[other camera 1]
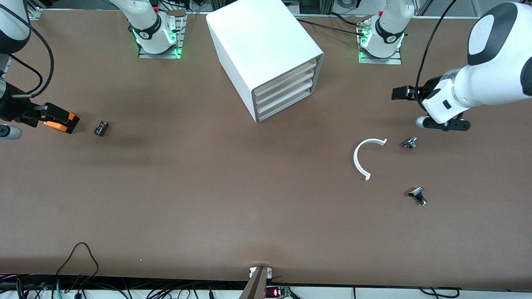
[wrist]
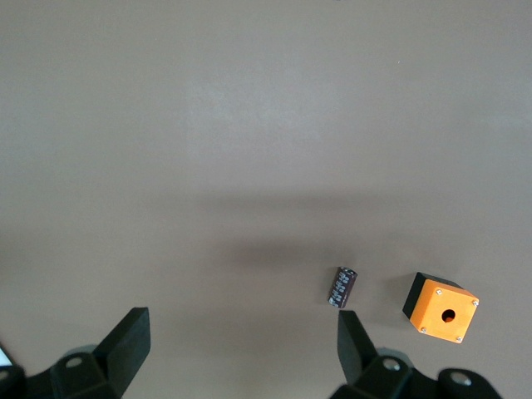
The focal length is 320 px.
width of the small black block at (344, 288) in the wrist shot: 3.3 cm.
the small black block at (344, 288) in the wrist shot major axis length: 6.7 cm.
